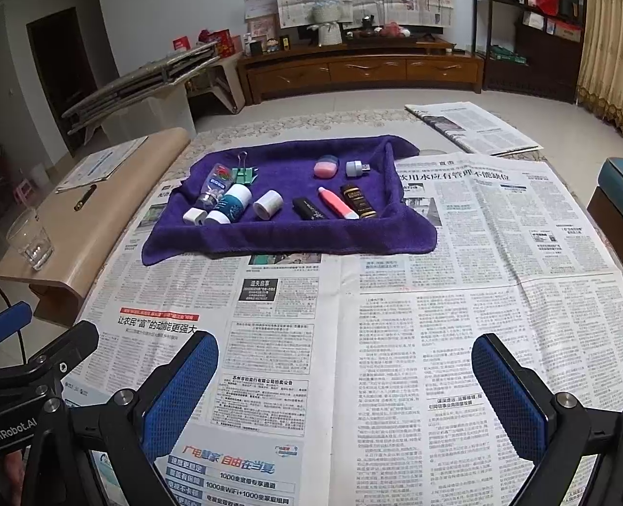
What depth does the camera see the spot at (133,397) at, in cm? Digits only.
6.7

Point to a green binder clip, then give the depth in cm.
(247,173), 46.7 centimeters

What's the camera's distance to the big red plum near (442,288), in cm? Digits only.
No big red plum visible

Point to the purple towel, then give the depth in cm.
(291,243), 34.7 centimeters

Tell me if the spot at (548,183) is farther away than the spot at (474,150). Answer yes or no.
No

